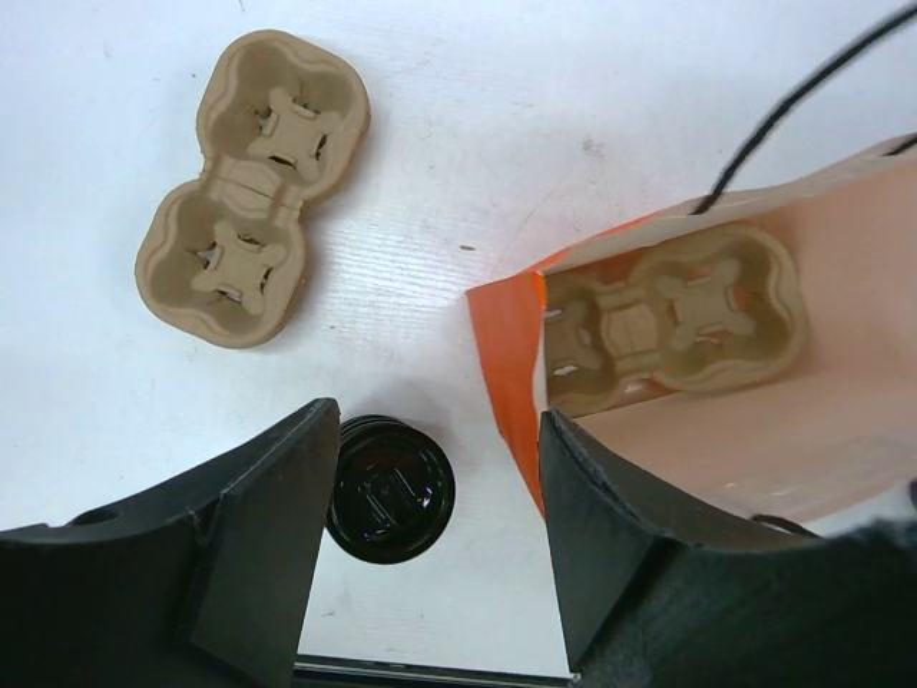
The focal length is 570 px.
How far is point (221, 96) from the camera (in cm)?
37.5
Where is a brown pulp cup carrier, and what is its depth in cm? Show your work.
Location: (284, 106)
Opposite edges: (193, 333), (312, 46)
Apparent size = √((312 - 193)² + (333 - 46)²) = 311 px
Real size ≈ 20.9 cm
Depth = focal length · real size / apparent size = 570 · 20.9 / 311 = 38.3 cm
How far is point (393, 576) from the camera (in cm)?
46.0
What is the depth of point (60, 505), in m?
0.44
